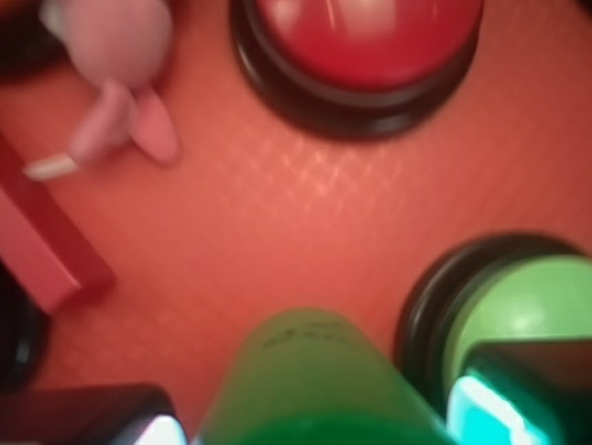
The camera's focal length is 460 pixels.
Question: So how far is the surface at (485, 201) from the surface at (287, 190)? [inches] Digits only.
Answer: 2.9

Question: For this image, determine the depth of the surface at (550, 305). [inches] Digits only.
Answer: 5.1

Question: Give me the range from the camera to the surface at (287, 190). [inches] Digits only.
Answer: 6.6

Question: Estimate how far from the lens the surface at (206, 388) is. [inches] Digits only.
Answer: 6.3

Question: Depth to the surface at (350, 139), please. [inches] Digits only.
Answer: 6.7

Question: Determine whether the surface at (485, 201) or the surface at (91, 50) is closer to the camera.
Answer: surface at (91, 50)

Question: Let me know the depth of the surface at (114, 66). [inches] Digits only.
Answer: 5.7

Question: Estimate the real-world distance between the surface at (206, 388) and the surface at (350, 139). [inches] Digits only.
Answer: 4.1

